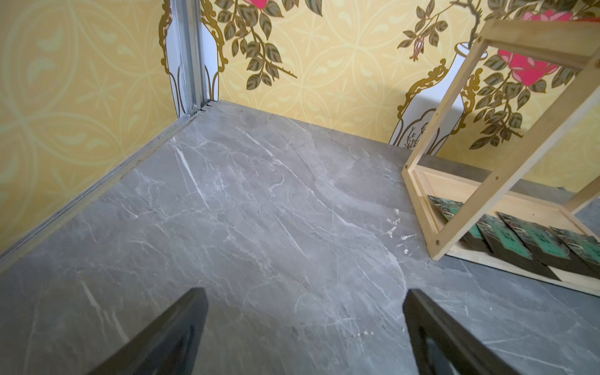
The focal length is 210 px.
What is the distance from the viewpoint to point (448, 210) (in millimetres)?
288

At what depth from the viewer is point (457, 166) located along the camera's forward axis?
489mm

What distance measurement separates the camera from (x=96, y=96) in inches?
10.58

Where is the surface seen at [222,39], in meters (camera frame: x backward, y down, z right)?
(-0.427, -0.272, -0.162)

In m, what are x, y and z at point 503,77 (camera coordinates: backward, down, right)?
(-0.425, -0.199, 0.412)

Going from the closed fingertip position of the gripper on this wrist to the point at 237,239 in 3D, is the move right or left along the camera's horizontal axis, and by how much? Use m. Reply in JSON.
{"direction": "left", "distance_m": 0.070}

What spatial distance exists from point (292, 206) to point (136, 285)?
174mm

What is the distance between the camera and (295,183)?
32.1 cm

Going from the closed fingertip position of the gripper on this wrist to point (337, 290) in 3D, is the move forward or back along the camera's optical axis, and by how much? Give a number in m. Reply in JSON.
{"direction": "forward", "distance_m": 0.116}

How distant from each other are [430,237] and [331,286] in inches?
6.12

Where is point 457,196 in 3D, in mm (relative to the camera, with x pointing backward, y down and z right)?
(-345, 22, 257)

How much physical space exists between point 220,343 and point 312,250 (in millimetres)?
116

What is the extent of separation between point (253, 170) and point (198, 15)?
1.025ft

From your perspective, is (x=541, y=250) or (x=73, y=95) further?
(x=541, y=250)

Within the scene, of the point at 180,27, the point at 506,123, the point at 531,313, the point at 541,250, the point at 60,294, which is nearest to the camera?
the point at 60,294

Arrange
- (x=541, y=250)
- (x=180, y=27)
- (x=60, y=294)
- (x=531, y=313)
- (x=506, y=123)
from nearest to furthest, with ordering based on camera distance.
1. (x=60, y=294)
2. (x=531, y=313)
3. (x=541, y=250)
4. (x=180, y=27)
5. (x=506, y=123)

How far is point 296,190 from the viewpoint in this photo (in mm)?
310

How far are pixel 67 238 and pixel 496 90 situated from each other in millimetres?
715

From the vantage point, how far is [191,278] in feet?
0.630

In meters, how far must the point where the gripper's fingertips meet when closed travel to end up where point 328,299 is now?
0.123

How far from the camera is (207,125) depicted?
394 mm

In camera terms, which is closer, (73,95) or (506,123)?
(73,95)

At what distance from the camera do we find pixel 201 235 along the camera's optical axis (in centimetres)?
22.6

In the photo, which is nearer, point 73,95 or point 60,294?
point 60,294

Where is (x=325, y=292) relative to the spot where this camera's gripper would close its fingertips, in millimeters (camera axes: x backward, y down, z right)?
(-112, 51, 24)

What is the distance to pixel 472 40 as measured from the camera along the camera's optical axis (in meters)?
0.394

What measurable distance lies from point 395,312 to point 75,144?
405 millimetres
